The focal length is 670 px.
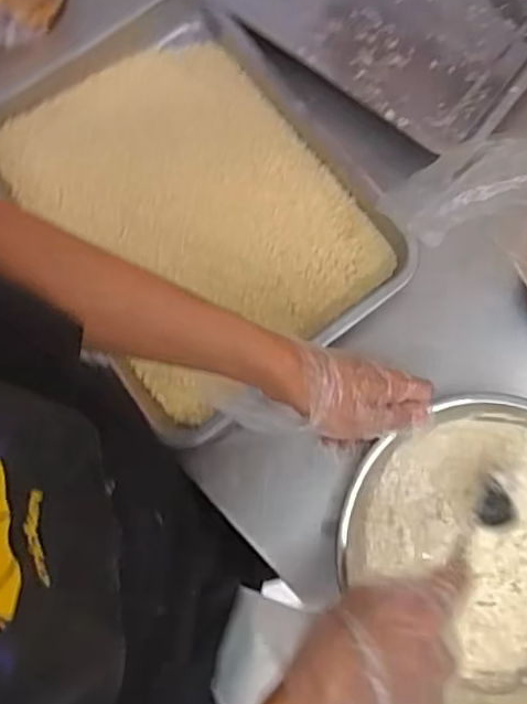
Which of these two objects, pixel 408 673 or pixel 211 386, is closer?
pixel 408 673

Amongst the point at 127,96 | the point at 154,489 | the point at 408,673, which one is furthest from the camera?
the point at 127,96

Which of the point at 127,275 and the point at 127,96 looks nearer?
the point at 127,275

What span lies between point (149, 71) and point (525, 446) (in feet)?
1.713

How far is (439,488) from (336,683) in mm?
238

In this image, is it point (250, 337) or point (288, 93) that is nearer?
point (250, 337)

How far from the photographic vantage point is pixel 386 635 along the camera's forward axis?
1.252ft

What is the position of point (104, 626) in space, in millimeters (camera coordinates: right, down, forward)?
(-80, 140, 386)

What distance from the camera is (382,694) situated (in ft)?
1.197

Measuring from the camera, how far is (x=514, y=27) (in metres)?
0.634

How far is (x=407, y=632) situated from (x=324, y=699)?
0.059m

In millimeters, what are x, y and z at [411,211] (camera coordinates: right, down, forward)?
(129, -122, 551)

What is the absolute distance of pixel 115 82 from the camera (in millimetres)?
690

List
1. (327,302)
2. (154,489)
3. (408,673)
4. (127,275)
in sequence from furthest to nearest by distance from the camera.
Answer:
(327,302) → (154,489) → (127,275) → (408,673)

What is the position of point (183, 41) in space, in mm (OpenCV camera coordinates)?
(-82, -329, 681)

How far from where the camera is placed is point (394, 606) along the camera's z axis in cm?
39.6

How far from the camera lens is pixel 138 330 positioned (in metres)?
0.445

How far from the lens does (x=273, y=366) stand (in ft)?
1.518

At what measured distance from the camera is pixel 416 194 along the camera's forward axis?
1.833 ft

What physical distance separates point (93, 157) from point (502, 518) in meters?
0.492

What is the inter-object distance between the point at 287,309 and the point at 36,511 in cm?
30.3

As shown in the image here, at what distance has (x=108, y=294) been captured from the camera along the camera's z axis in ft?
1.408

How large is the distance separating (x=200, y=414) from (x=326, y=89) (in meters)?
0.329
